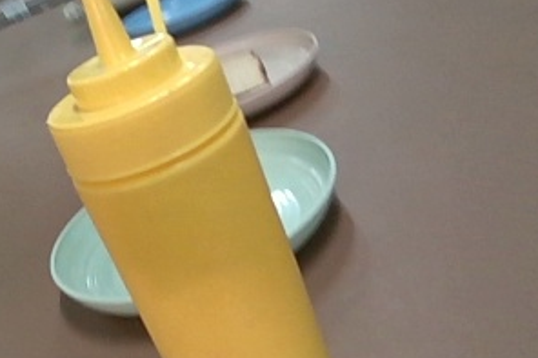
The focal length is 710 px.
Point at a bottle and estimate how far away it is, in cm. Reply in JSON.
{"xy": [151, 135], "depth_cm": 20.5}
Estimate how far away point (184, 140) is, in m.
0.208
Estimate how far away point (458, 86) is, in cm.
53.1
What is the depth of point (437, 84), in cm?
54.8
